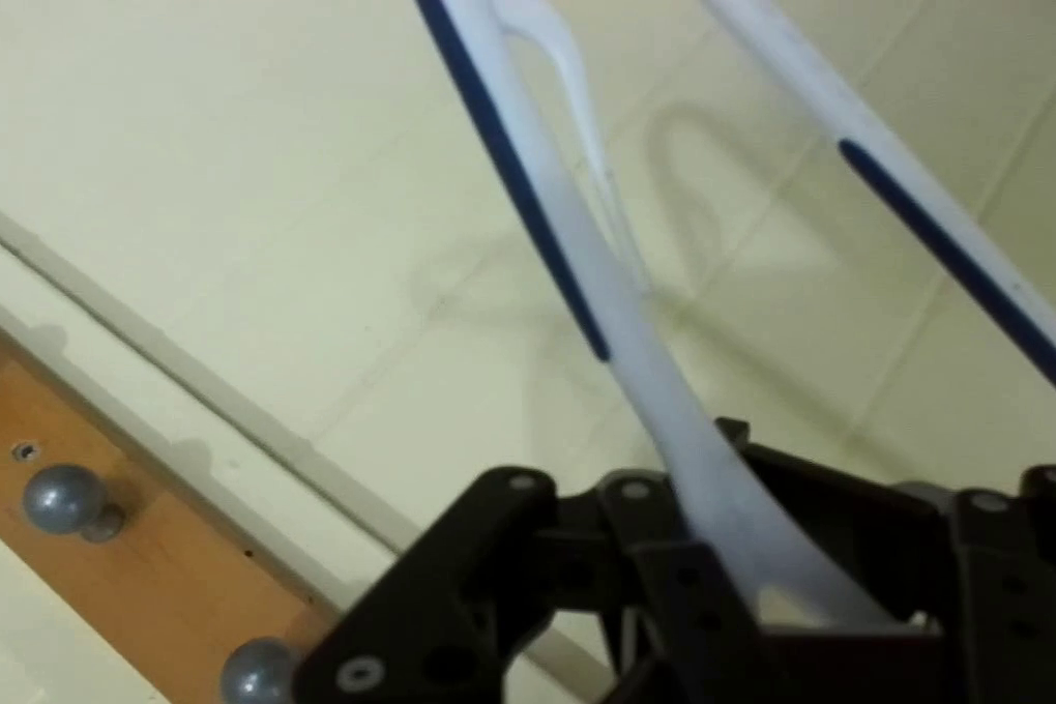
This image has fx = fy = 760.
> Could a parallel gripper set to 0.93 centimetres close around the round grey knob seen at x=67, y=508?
no
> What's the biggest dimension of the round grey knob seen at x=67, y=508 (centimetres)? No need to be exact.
3 centimetres
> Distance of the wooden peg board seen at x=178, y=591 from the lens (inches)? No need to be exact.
9 inches
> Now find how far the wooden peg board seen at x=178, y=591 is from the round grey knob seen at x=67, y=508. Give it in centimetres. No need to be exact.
4 centimetres
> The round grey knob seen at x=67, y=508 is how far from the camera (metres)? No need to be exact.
0.21 metres
